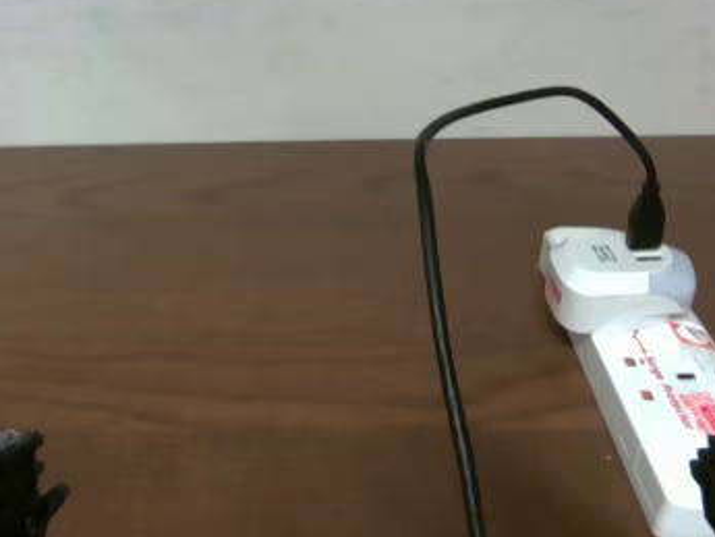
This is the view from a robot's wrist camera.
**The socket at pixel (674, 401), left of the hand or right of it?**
right

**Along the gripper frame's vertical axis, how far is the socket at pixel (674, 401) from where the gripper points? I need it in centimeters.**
11.5 cm down

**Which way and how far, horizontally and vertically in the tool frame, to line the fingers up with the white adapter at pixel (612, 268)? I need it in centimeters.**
12.4 cm to the right, 7.7 cm down

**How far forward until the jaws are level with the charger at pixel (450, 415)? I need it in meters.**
0.181 m

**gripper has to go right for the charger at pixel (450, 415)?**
yes

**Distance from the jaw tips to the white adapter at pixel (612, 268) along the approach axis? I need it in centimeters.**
22.4 cm

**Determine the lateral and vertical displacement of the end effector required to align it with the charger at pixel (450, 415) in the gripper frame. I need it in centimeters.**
4.3 cm to the right, 13.3 cm down

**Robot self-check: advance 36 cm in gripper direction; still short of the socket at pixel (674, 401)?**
no

